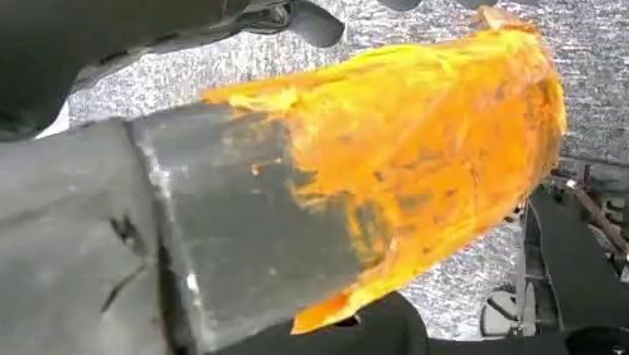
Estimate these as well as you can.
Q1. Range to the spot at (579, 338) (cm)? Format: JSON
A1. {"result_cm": 23.5}

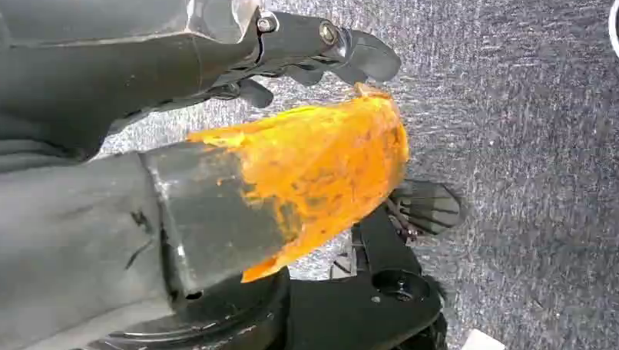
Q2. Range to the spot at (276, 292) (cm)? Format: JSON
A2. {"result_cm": 16.8}

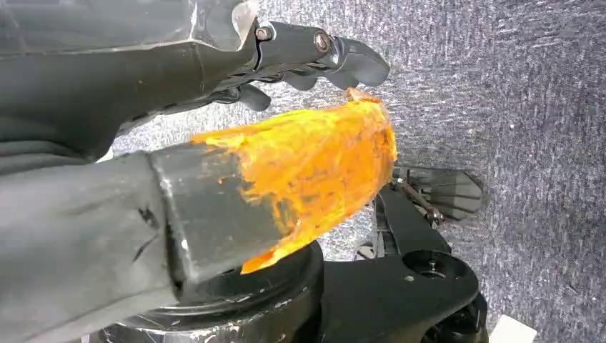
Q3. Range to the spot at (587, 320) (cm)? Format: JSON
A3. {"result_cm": 45.6}

